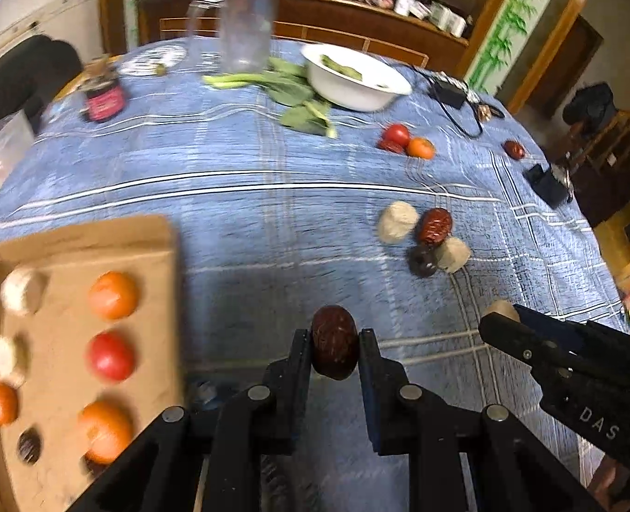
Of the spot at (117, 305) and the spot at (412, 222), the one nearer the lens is the spot at (117, 305).
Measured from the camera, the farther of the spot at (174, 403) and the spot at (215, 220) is the spot at (215, 220).
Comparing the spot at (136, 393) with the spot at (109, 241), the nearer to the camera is the spot at (136, 393).
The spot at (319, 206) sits 239 millimeters from the camera.
